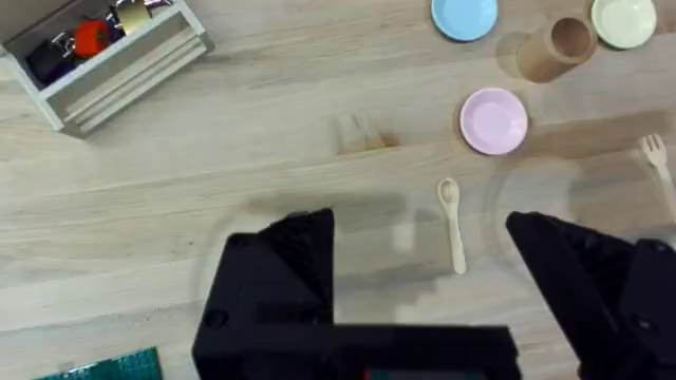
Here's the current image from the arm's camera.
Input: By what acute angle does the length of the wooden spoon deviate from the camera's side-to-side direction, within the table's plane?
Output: about 86°
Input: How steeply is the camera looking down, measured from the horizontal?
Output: about 84°
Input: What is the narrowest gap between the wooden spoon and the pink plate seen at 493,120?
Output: about 0.043 m
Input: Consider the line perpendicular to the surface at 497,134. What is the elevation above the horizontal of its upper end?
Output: about 86°
